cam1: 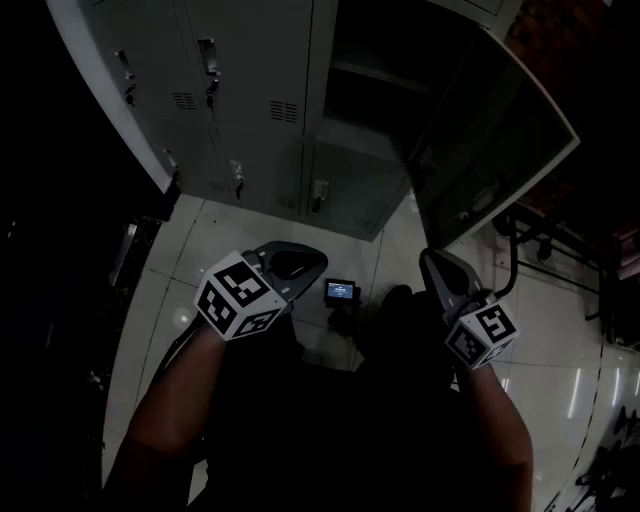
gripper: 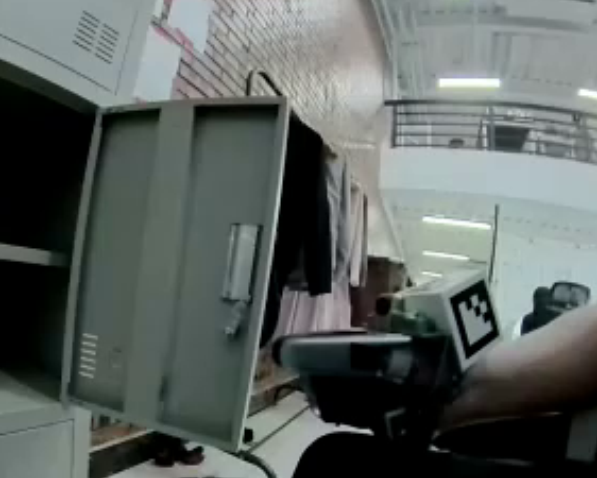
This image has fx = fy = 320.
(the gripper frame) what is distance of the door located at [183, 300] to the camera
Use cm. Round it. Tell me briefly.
About 35 cm.
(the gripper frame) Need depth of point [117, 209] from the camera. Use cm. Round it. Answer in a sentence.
It's about 38 cm away.
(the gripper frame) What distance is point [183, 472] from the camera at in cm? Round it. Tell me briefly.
93 cm from the camera.
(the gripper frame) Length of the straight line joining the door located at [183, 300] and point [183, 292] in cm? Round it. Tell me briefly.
Estimated: 1 cm.
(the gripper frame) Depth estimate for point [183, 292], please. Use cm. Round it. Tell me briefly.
Depth: 36 cm.
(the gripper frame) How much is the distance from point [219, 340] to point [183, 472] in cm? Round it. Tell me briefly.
101 cm or so.
